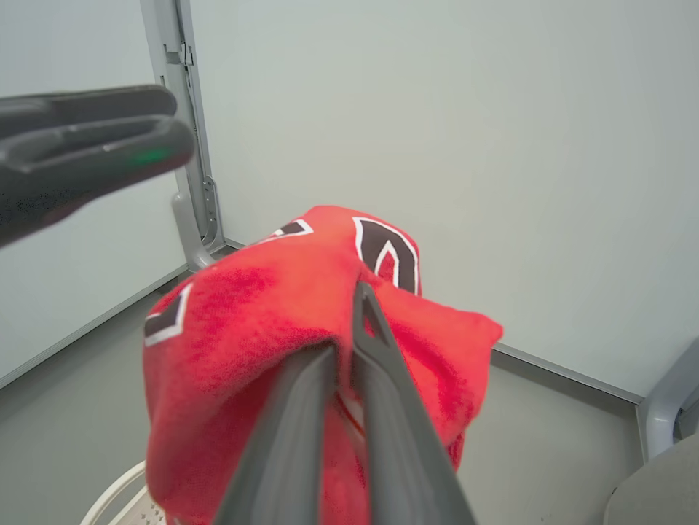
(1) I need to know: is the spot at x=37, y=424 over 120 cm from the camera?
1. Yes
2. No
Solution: 2
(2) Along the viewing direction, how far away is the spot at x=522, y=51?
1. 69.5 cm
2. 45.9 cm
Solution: 2
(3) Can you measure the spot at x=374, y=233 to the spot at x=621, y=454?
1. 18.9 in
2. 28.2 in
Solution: 2
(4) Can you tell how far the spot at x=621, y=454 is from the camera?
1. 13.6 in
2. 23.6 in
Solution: 2
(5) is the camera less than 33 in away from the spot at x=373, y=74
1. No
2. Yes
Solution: 2
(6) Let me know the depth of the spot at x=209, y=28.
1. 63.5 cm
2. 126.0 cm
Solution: 1
